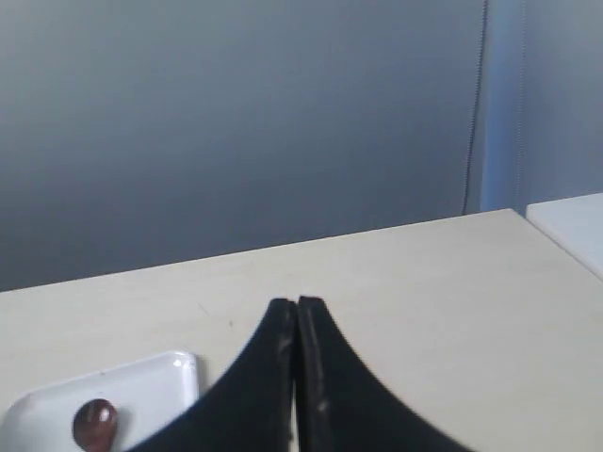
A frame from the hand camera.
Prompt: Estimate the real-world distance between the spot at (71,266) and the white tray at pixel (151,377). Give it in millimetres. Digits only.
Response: 619

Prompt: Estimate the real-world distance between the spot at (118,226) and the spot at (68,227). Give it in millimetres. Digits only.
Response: 98

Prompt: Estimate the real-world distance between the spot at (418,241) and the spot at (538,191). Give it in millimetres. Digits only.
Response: 480

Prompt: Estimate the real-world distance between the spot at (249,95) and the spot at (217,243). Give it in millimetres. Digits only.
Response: 341

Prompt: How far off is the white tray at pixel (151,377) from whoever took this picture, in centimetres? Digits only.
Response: 50.0

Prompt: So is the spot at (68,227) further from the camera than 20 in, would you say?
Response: yes

